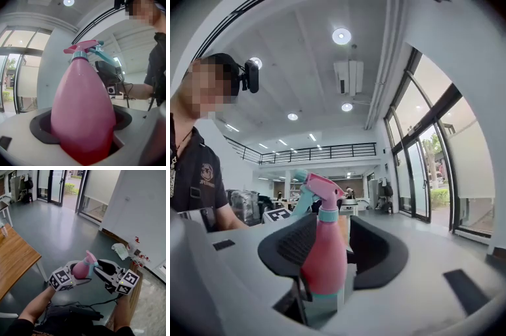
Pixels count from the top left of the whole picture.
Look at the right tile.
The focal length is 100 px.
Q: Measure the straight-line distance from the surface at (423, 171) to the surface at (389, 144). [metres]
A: 2.04 metres.
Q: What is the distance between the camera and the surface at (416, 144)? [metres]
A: 2.24 metres.
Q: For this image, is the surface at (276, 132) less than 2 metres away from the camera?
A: No.
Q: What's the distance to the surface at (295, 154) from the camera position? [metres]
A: 5.52 metres.
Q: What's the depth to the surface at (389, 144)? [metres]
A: 3.78 metres.
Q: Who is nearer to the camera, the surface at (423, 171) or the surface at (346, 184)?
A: The surface at (423, 171).
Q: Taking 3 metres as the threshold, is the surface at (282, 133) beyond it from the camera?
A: Yes.
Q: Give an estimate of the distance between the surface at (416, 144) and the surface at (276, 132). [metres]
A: 6.17 metres.
